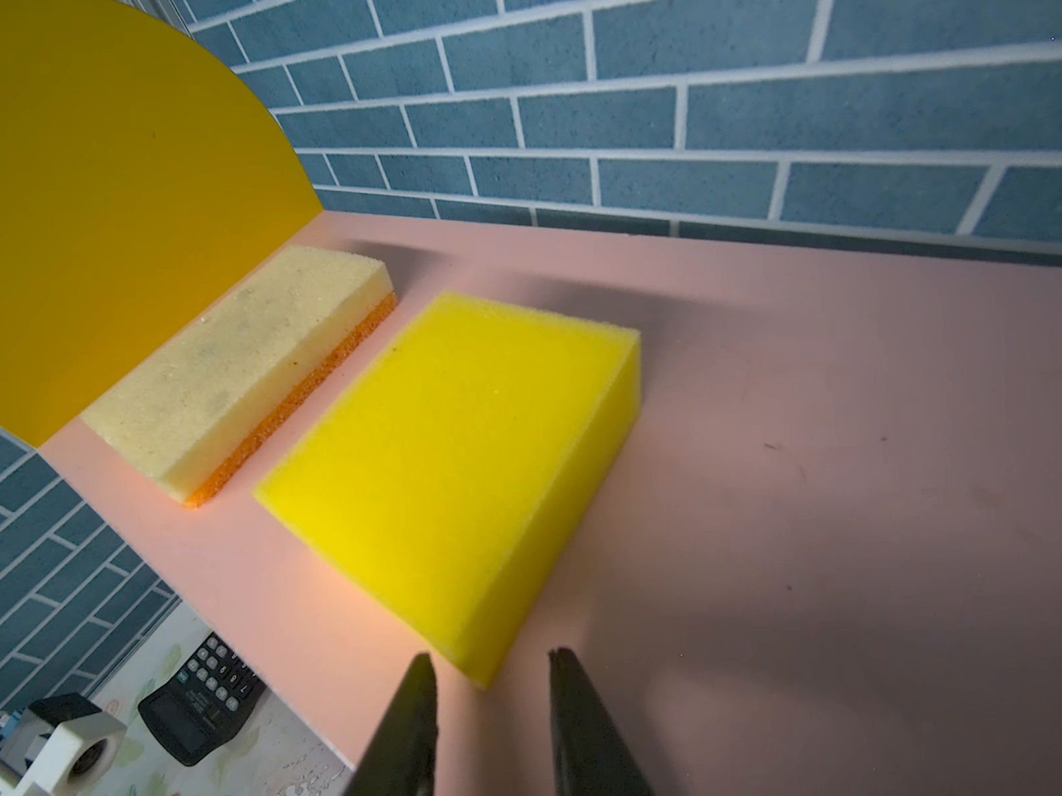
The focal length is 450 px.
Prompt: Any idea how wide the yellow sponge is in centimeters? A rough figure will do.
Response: 9

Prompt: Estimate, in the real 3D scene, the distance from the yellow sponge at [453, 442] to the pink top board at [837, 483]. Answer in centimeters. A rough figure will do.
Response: 10

